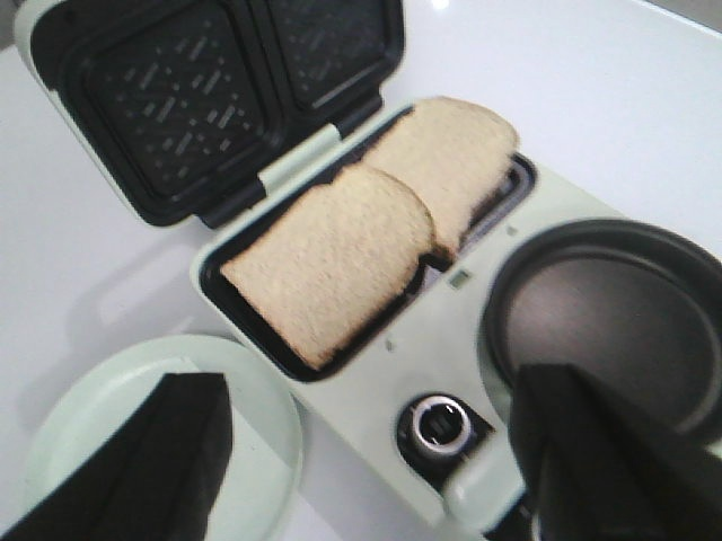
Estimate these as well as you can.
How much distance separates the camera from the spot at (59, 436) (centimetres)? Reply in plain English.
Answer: 39.1 centimetres, roughly.
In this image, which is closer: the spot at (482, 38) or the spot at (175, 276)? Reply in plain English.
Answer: the spot at (175, 276)
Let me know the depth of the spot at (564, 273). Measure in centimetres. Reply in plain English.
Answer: Depth: 38.3 centimetres.
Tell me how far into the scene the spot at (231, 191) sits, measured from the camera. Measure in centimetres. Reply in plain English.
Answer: That's 41.1 centimetres.
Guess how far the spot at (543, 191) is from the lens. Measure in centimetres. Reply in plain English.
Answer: It's about 42.0 centimetres away.
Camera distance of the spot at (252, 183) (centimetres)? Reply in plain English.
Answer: Looks like 41.9 centimetres.
